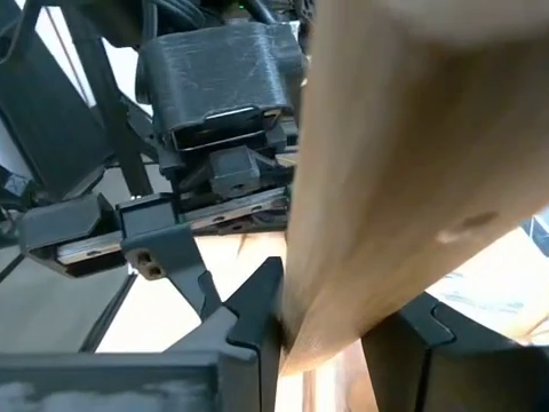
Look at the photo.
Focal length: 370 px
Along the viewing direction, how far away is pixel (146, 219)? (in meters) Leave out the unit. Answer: 0.163
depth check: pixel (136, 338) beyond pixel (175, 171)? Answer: Yes
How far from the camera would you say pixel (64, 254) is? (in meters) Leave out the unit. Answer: 0.177
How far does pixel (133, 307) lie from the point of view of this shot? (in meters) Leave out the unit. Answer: 0.639
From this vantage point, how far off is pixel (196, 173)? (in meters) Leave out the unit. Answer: 0.170
